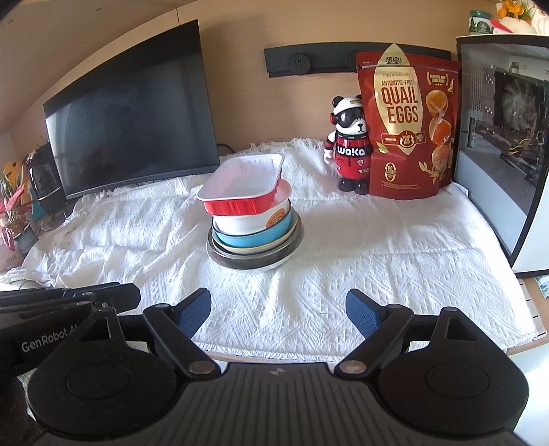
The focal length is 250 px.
- which of the tan wall at x=240, y=102 and the white cloth at x=343, y=240 does the camera see from farther away
Answer in a sentence.
- It's the tan wall.
- Is the dark monitor at x=137, y=120 less than 100 cm from the camera?
- Yep
- Distance of the white cloth at x=343, y=240 relative to the dark monitor at x=137, y=120 in centimetres? Tell me briefly.
- About 64.0 cm apart.
